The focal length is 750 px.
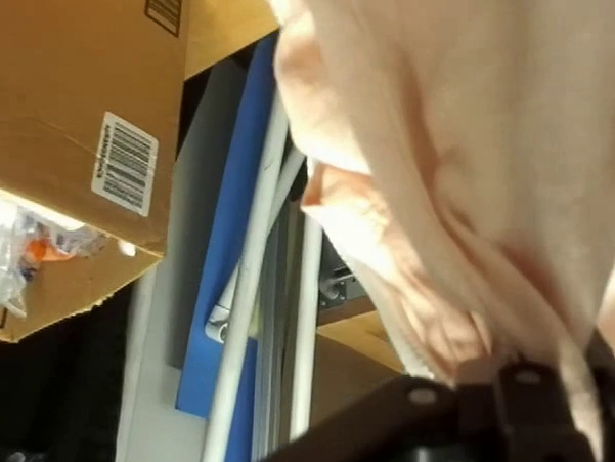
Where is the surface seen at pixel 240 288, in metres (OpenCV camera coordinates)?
(-0.103, 0.091, 1.215)

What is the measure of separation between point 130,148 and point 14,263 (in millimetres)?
161

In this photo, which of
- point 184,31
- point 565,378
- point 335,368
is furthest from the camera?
point 335,368

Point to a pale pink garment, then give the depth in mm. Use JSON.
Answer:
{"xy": [525, 75], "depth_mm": 150}

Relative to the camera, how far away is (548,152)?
0.145m

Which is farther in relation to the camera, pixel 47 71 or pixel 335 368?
pixel 335 368

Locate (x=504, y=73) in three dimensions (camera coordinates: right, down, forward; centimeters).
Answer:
(4.1, -3.3, 15.1)

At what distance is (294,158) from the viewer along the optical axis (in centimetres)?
142.9

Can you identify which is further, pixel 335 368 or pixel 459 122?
pixel 335 368

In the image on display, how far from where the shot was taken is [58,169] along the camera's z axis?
0.566m

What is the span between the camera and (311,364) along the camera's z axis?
139.4cm

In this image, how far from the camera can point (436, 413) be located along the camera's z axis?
0.385 ft

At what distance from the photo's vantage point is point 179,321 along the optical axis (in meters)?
1.552

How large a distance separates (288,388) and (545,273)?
142.0 cm

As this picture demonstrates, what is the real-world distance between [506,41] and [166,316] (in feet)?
4.687

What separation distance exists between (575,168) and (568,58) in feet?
0.077

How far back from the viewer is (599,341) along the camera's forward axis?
0.137 meters

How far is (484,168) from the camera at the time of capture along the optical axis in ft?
0.478
